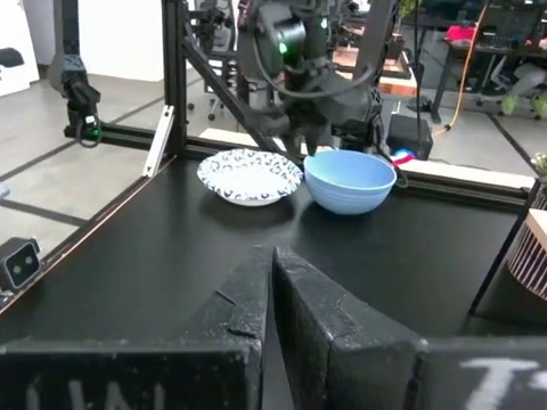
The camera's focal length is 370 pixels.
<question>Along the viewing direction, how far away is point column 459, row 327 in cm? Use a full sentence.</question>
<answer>The distance from the camera to point column 459, row 327 is 46.4 centimeters.</answer>
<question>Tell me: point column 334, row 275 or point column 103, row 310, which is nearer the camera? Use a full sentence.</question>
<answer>Depth-wise, of point column 334, row 275 and point column 103, row 310, the nearer is point column 103, row 310.</answer>
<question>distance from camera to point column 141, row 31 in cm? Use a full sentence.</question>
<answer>The image puts point column 141, row 31 at a depth of 446.5 centimeters.</answer>
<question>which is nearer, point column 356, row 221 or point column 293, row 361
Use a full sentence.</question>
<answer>Between point column 293, row 361 and point column 356, row 221, the nearer to the camera turns out to be point column 293, row 361.</answer>
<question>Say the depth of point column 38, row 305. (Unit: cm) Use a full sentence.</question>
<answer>From the viewpoint of this photo, point column 38, row 305 is 42.1 centimeters away.</answer>
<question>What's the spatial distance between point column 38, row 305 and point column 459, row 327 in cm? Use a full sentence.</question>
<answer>The straight-line distance between point column 38, row 305 and point column 459, row 327 is 50.8 centimeters.</answer>
